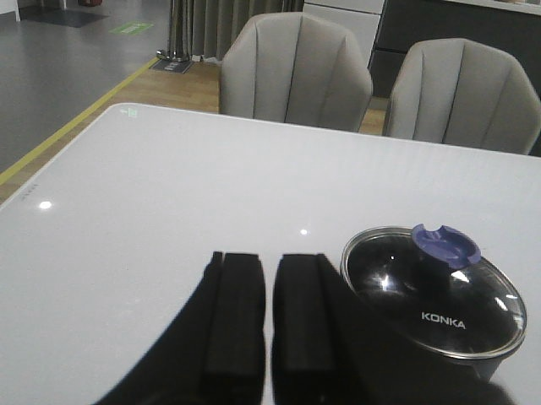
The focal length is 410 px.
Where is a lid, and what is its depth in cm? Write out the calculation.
Location: (427, 280)
Edges: (372, 229), (509, 354)
Size in the image = sqrt((509 - 372)**2 + (354 - 229)**2) = 185 px
Real size ~ 17.3 cm
Distance from the camera = focal length * real size / size in the image = 410 * 17.3 / 185 = 38.3 cm
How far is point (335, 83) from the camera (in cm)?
133.2
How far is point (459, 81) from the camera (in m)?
1.360
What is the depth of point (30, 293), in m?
0.440
